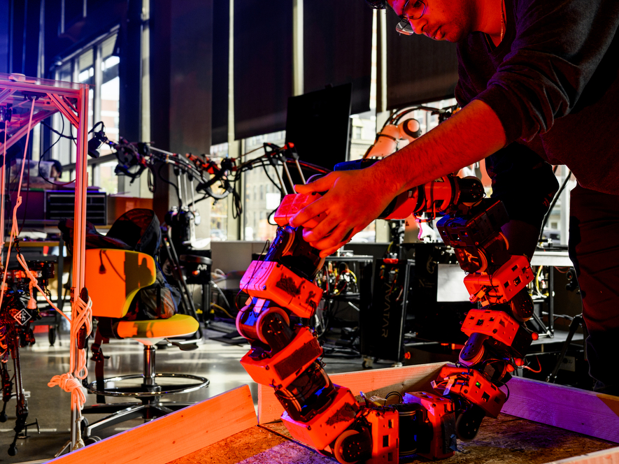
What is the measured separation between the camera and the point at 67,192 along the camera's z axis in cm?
497

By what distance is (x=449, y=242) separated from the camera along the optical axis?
1.16m

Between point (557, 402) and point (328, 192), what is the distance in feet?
2.38

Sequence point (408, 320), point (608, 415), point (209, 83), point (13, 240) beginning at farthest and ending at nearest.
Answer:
point (209, 83) > point (408, 320) > point (13, 240) > point (608, 415)

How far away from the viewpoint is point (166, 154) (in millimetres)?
4379

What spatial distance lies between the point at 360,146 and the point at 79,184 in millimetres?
3754

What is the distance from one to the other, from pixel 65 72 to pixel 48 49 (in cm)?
72

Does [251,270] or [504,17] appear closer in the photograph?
[251,270]

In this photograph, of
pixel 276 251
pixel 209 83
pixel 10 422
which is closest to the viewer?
pixel 276 251

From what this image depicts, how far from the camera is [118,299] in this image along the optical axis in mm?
2880

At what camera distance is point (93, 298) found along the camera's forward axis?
2.87m

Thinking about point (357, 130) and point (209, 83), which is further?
point (209, 83)

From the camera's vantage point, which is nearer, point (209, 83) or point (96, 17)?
point (209, 83)

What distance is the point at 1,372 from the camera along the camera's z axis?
263 cm

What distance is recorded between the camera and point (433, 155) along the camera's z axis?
0.85m

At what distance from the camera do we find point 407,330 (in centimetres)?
398

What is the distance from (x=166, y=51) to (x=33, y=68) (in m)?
6.65

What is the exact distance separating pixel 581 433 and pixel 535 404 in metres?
0.12

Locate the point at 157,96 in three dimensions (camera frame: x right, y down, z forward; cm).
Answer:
(-164, -148, 694)

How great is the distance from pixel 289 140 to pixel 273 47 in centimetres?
200

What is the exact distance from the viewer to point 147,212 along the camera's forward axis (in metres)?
3.38

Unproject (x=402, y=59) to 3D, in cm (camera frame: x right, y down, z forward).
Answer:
(77, -143, 517)

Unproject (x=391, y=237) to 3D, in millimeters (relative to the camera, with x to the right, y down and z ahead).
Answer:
(572, 40, 4386)
